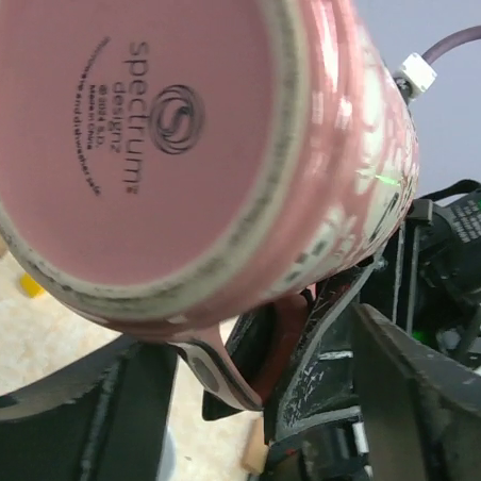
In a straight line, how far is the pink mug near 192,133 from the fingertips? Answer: 83 mm
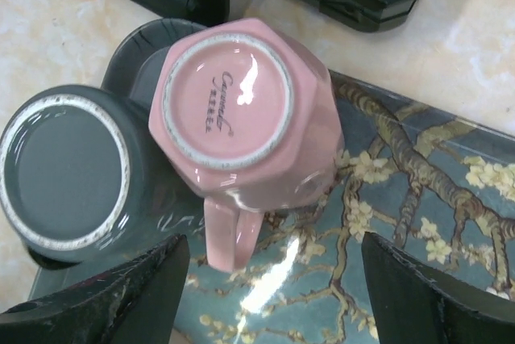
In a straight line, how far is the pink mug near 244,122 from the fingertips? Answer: 54 mm
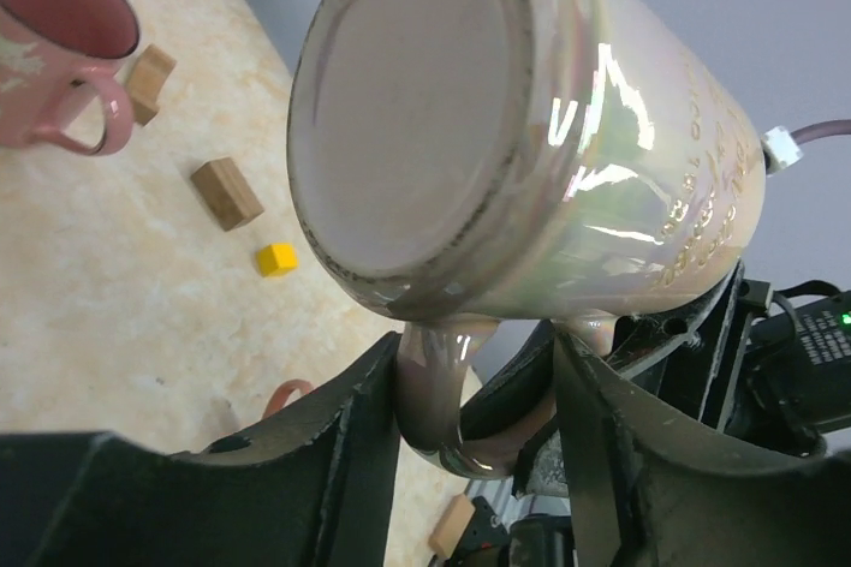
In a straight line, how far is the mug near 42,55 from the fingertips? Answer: 333 mm
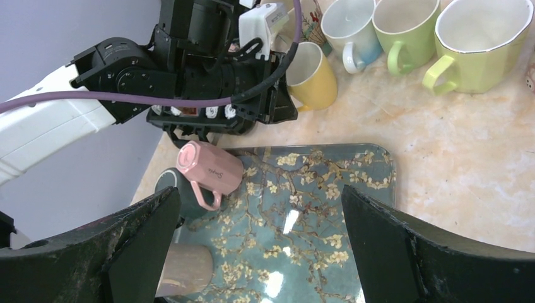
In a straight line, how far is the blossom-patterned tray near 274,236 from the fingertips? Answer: 330 mm
